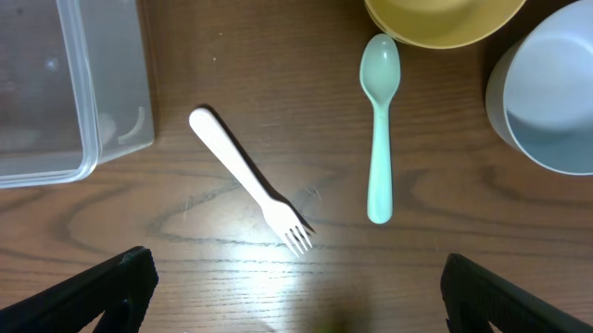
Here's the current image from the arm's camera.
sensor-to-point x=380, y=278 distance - 287 mm
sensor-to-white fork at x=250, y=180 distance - 272 mm
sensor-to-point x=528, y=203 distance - 266 mm
